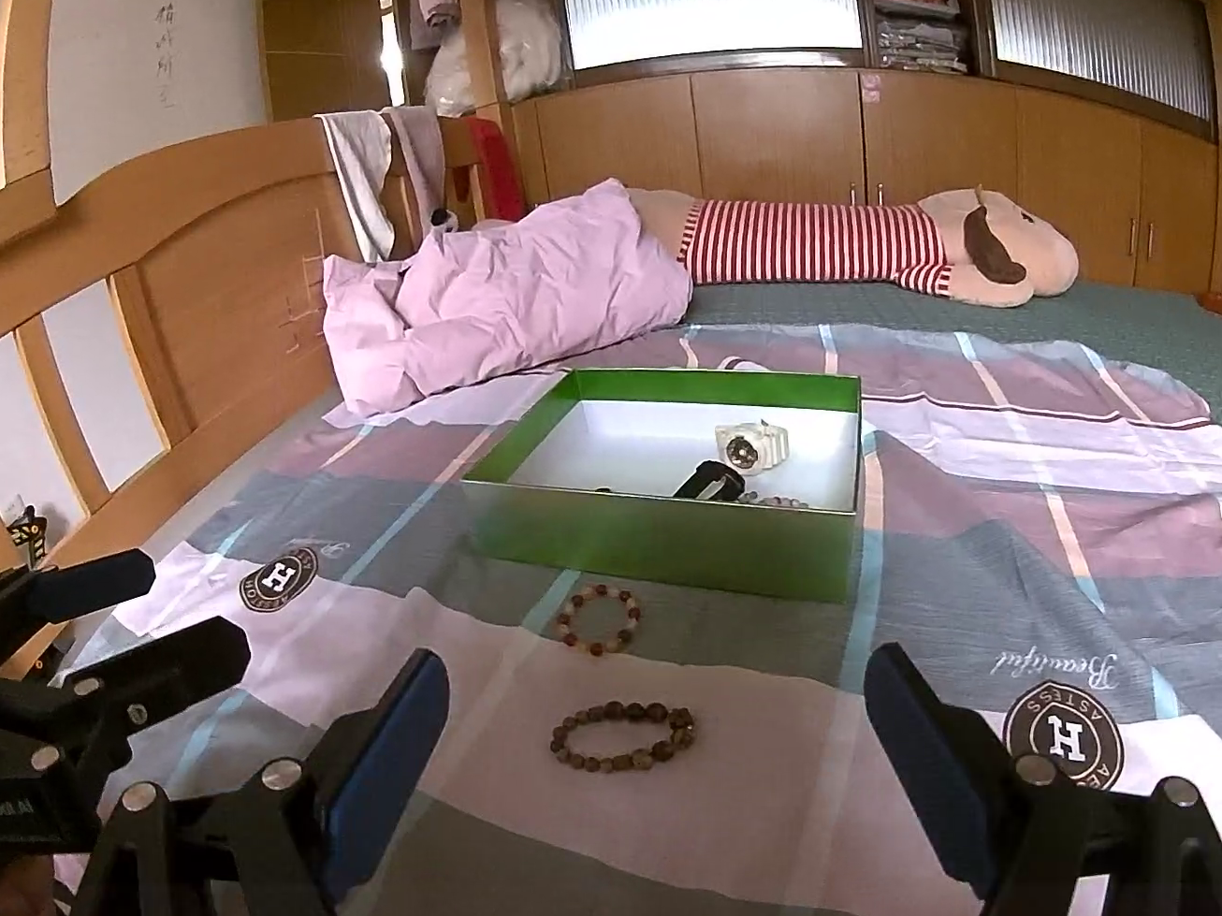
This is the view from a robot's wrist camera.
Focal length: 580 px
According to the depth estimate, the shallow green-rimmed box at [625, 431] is 563 mm from the camera.
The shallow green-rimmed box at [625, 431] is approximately 302 mm in width.
